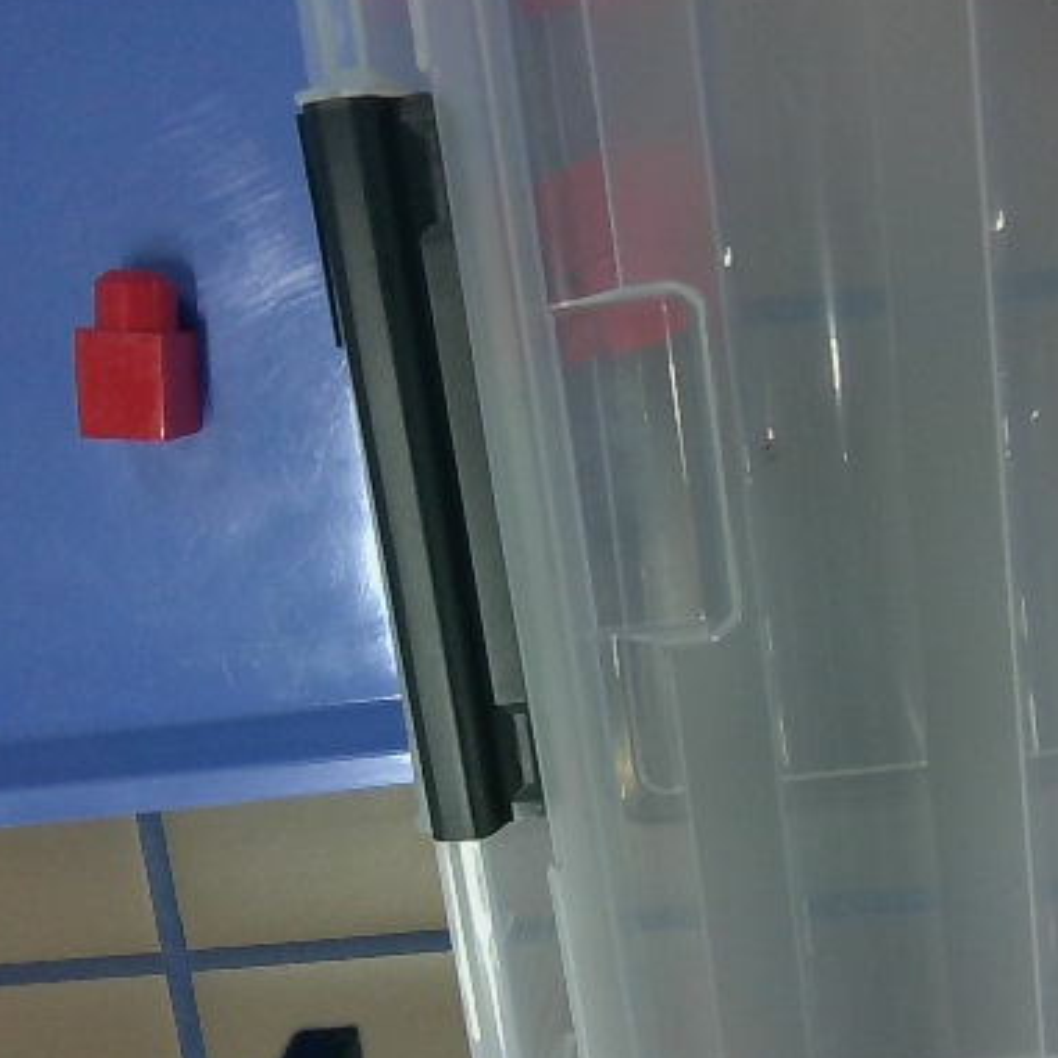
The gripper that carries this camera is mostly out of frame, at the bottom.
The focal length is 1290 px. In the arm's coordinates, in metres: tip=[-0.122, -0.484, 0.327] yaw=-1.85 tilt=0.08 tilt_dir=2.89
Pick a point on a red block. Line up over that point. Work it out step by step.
Red block: at (137, 376)
Spot straight below the gripper: (685, 569)
Offset right in the picture ≈ -0.189 m
Offset up in the picture ≈ 0.077 m
Picture right, in the arm's axes = (cos(yaw), sin(yaw)) = (cos(-1.85), sin(-1.85)) = (-0.276, -0.961)
Picture up, in the arm's axes = (-sin(yaw), cos(yaw)) = (0.961, -0.276)
Move = offset right × picture right + offset up × picture up = -0.189 × (-0.276, -0.961) + 0.077 × (0.961, -0.276) = (0.126, 0.160) m
Target = tip + move = (-0.122, -0.484) + (0.126, 0.160) = (0.004, -0.324) m
Distance to move = √(0.126² + 0.160²) = 0.204 m
Lined up before moving (within 0.02 m)? 0.204 ≥ 0.02, so no
